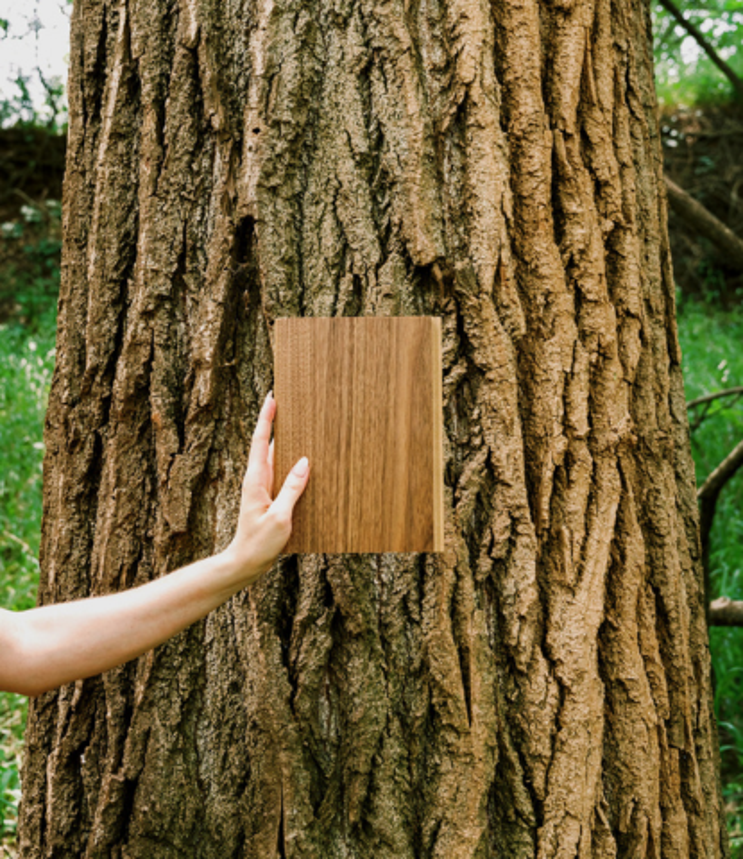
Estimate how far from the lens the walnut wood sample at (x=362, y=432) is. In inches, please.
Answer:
39.5
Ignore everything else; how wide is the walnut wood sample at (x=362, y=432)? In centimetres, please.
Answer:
15.4
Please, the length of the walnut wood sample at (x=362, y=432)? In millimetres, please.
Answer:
220
